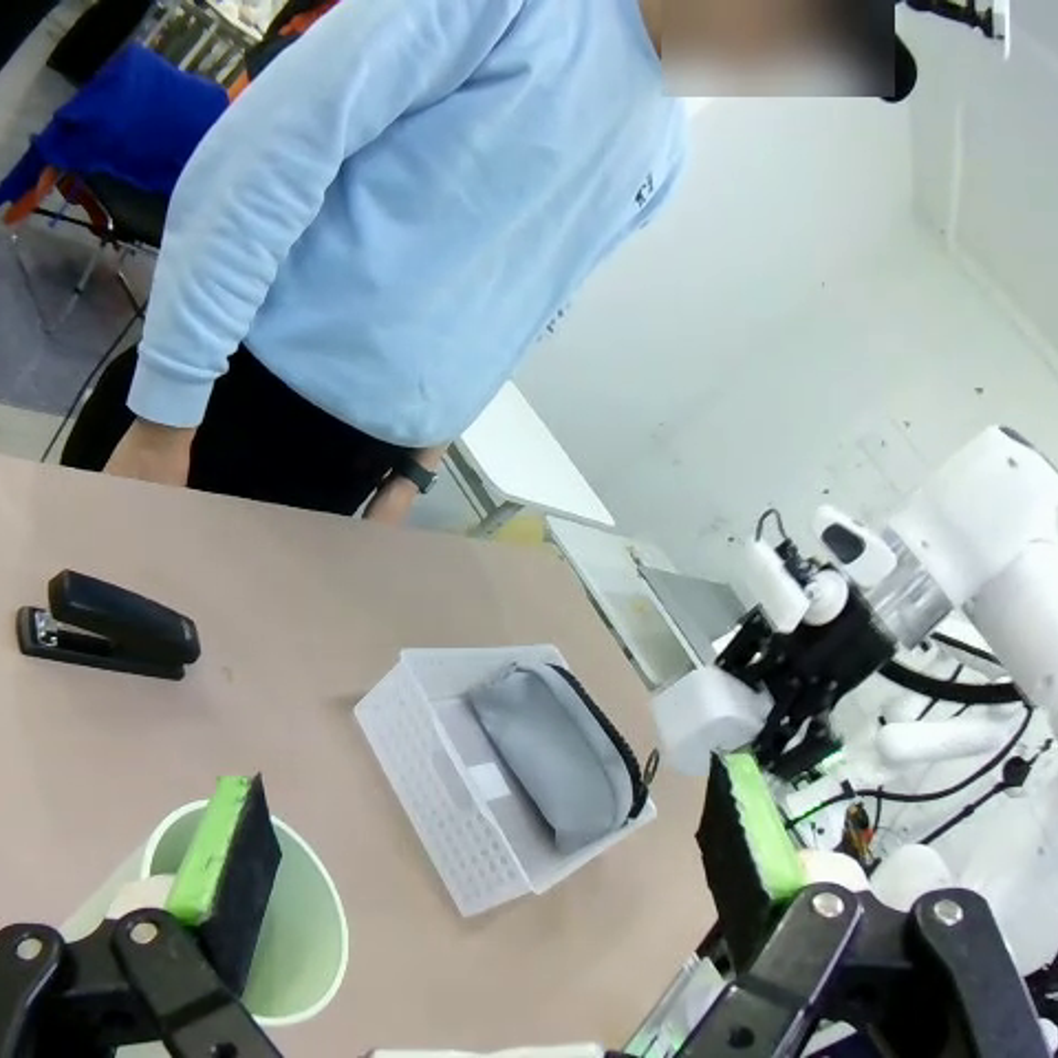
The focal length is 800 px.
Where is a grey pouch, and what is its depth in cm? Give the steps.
Pixel: (549, 752)
Endpoints: (509, 666), (616, 828)
Apparent span = √((616 − 509)² + (828 − 666)²) = 194 px
Real span ≈ 18.4 cm
Distance from the camera = focal length × real span ÷ apparent span = 800 × 18.4 ÷ 194 = 75.9 cm
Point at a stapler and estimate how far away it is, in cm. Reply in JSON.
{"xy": [109, 629], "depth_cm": 45.5}
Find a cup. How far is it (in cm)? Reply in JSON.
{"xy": [292, 937], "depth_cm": 29.2}
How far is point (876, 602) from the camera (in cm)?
50.5
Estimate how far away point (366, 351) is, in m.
0.743
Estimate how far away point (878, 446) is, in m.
2.924
